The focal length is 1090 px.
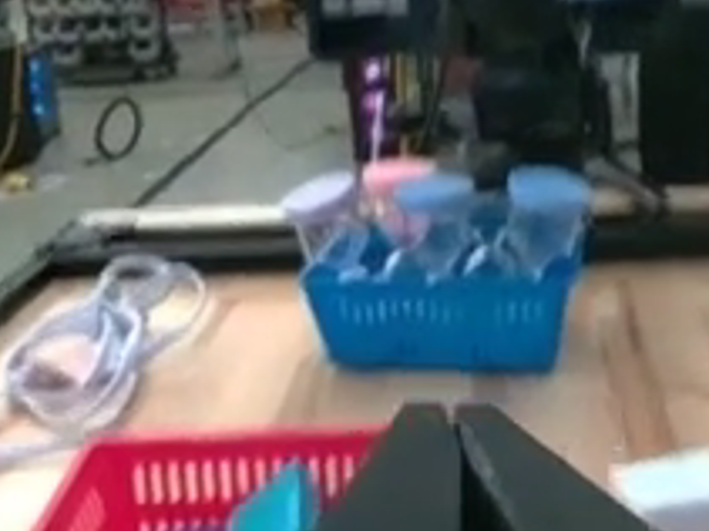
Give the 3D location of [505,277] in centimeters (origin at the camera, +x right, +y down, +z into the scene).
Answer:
(8.1, 0.6, 58.4)

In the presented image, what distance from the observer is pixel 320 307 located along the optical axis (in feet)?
2.00

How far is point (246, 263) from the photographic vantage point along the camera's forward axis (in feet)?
2.62

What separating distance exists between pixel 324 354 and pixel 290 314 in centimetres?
7.1

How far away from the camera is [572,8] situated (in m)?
0.55

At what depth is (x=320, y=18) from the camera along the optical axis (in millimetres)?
577

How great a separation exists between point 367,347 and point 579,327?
135 mm

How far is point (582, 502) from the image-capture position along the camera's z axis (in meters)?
0.08

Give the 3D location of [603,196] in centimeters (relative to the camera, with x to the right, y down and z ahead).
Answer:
(18.9, -5.2, 82.6)

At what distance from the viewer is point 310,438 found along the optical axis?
1.411 feet

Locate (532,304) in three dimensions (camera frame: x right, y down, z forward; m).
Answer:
(0.095, 0.021, 0.581)

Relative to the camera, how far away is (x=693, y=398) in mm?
556

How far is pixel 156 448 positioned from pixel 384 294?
197mm

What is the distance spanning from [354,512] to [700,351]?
56.3 centimetres

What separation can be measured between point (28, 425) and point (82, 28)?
4841mm

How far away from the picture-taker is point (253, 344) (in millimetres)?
670

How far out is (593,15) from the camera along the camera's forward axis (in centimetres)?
55.0

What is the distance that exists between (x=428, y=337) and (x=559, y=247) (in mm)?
88
